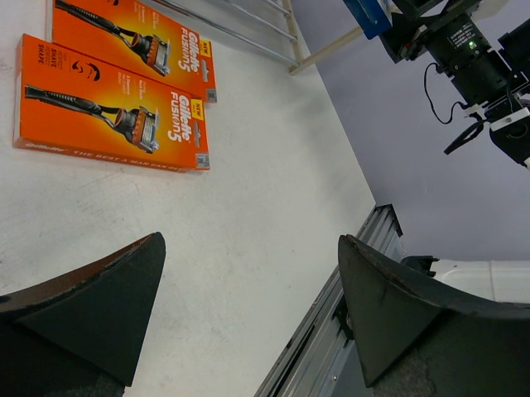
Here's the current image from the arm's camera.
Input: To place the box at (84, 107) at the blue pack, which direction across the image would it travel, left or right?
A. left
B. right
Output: B.
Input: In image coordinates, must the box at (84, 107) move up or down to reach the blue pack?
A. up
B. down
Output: A.
